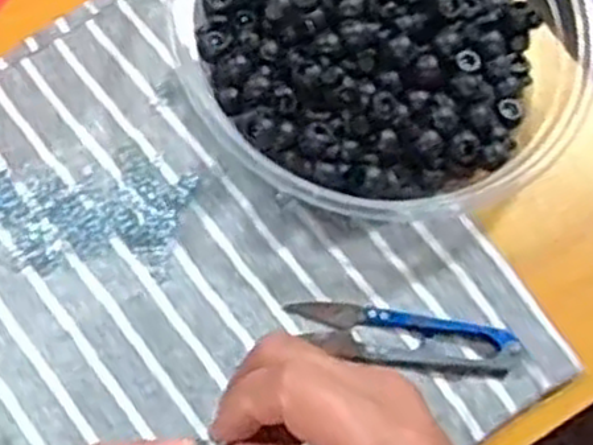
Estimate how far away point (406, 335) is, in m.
0.422
